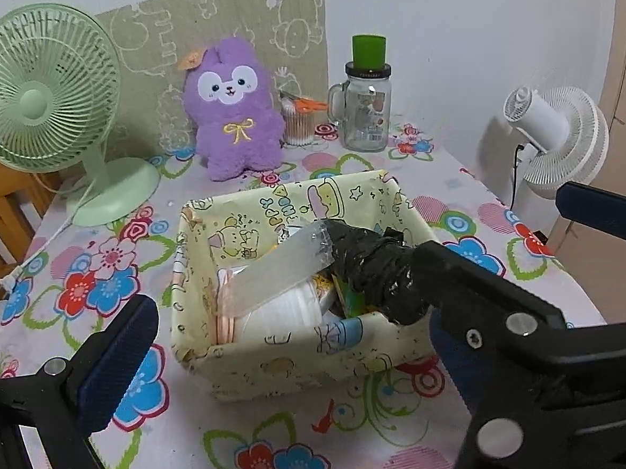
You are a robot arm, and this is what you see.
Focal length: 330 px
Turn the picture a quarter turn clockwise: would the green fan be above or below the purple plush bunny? above
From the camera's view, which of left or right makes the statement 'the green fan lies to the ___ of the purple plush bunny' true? left
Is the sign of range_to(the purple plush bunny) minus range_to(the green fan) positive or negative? positive
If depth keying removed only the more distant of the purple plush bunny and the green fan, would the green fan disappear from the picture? no
